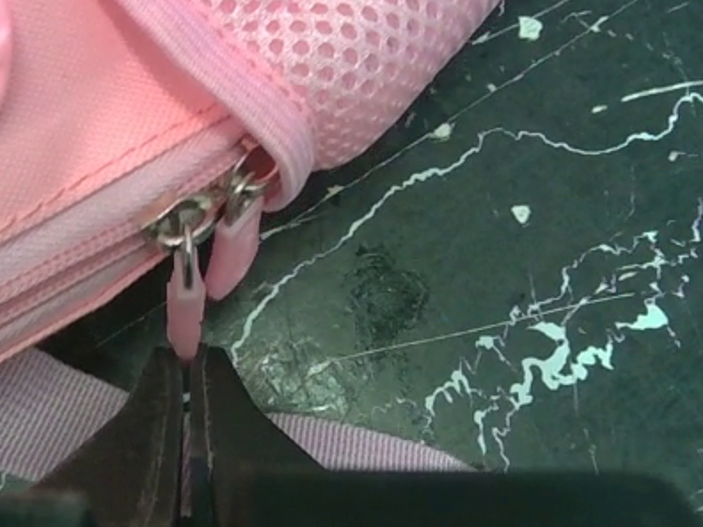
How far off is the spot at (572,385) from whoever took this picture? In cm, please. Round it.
18 cm
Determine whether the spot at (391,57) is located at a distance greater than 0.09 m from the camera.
yes
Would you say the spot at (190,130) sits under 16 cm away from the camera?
yes
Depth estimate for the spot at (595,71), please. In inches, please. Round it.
8 in
